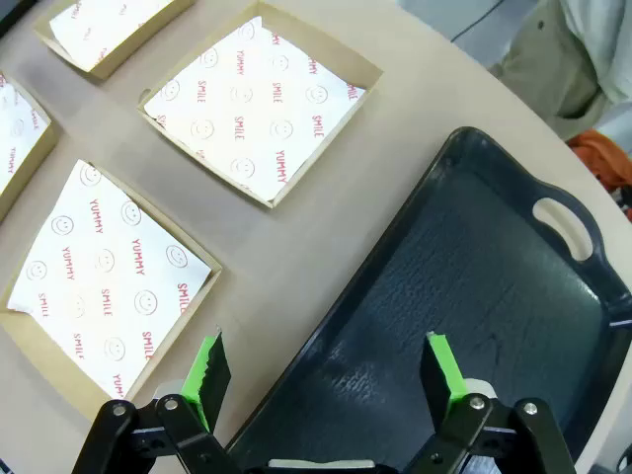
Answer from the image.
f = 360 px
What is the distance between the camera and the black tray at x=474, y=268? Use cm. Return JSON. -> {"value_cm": 26.6}
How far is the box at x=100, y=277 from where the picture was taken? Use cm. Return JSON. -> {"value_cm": 22.7}
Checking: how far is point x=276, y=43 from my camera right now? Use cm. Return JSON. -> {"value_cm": 27.8}
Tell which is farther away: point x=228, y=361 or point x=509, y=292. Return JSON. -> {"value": "point x=509, y=292"}
